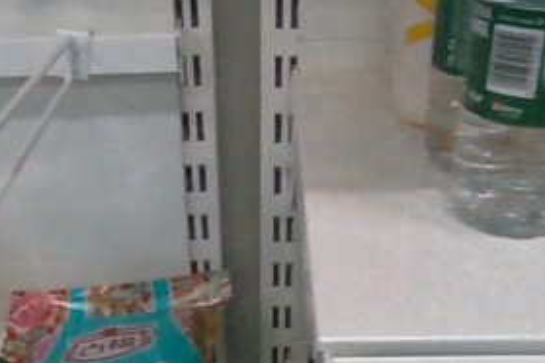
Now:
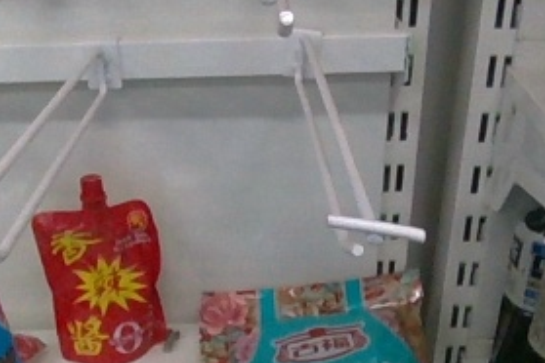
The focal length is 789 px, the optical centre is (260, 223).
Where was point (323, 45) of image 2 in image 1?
[92, 46]
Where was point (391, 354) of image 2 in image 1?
[171, 354]
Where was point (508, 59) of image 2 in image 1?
[293, 59]
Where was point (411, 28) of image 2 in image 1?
[192, 28]
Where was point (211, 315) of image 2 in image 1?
[22, 314]
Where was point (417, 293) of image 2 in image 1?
[225, 294]
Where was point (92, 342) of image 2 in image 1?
out of view
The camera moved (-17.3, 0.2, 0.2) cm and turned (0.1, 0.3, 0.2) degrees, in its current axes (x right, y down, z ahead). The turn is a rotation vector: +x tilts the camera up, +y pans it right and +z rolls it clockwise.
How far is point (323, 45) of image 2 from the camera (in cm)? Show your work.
Match in image 1: (92, 46)
Lens distortion: small
Corrected for the turn = (92, 46) rotated by (-0.1, -0.3, -0.2) degrees = (87, 48)
Disparity in x = 87 - 323 = -236 px
Pixels from centre = 87 - 260 = -173 px
Depth = (focal length * move right - pixels from centre * move ahead) / disparity = (789 * (-17.3) - (-173) * 0.2) / (-236) = (-13649.7 - (-34.6)) / (-236) = -13615.1 / (-236) = 57.7 cm
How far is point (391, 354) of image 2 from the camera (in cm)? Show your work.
Match in image 1: (171, 354)
Lens distortion: small
Corrected for the turn = (171, 354) rotated by (-0.1, -0.3, -0.2) degrees = (167, 356)
Disparity in x = 167 - 391 = -224 px
Pixels from centre = 167 - 260 = -93 px
Depth = (focal length * move right - pixels from centre * move ahead) / disparity = (789 * (-17.3) - (-93) * 0.2) / (-224) = (-13649.7 - (-18.6)) / (-224) = -13631.1 / (-224) = 60.9 cm
